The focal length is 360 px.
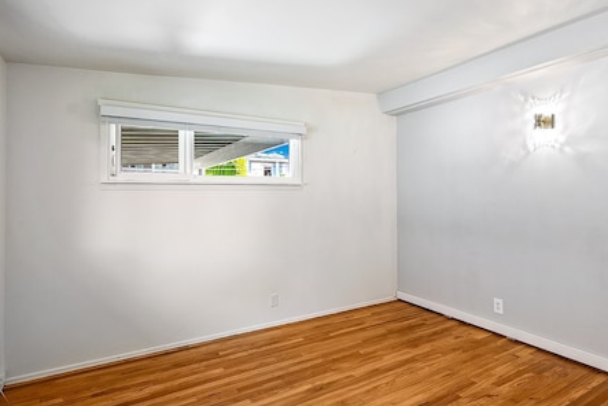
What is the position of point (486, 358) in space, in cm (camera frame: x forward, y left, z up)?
(270, -140, -119)

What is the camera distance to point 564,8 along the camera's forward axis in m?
2.11

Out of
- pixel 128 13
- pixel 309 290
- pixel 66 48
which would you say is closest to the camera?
pixel 128 13

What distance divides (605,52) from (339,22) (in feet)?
5.86

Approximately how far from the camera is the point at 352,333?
329 cm

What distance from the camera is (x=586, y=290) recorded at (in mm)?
2558

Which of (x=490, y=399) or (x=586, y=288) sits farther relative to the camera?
(x=586, y=288)

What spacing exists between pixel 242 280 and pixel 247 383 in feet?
3.51

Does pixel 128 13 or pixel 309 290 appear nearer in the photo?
pixel 128 13

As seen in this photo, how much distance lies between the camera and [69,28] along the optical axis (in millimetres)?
2270

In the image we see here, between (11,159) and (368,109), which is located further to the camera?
(368,109)

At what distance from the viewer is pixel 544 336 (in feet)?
9.23

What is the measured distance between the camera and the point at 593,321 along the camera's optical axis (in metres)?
2.52

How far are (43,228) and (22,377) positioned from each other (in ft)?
3.51

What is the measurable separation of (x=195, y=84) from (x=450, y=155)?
2.52 meters

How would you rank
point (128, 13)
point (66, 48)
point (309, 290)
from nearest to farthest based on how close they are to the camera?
point (128, 13) < point (66, 48) < point (309, 290)

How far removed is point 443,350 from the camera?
287 cm

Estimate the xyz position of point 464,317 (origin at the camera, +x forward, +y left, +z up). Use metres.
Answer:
(3.46, -1.58, -1.12)

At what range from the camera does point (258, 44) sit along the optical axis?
8.50 ft

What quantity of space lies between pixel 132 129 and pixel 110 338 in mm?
1689

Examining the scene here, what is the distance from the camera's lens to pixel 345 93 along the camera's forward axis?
3930mm

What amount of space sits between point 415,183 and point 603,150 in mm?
1776

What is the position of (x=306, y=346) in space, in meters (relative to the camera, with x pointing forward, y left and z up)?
(3.06, -0.03, -1.22)
